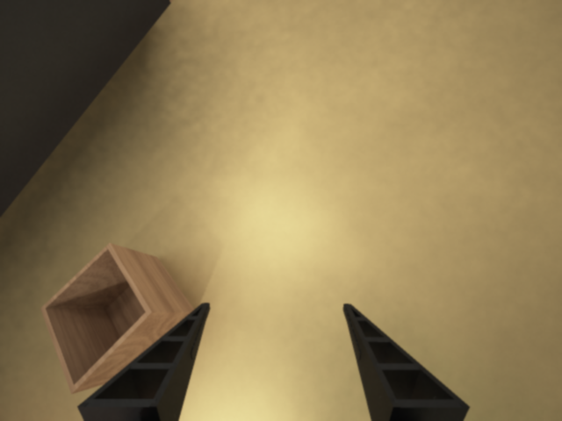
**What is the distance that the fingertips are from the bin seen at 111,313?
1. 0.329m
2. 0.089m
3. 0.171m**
1

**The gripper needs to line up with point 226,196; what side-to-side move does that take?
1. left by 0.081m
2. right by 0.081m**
1

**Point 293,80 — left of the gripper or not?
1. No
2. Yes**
1

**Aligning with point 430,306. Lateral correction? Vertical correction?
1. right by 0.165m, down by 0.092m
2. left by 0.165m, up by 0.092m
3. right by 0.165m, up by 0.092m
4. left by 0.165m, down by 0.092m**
1

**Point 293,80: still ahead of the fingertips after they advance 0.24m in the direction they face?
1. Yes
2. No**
1

